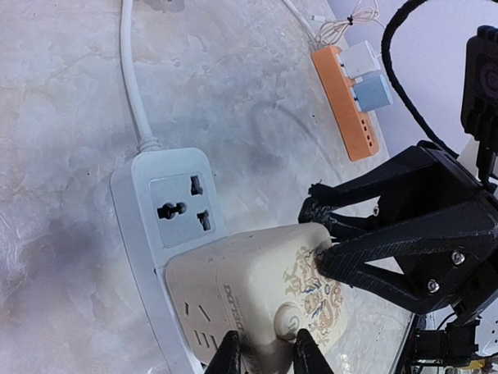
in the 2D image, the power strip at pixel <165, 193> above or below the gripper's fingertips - above
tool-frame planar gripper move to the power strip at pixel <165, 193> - left: 49 mm / up: 29 mm
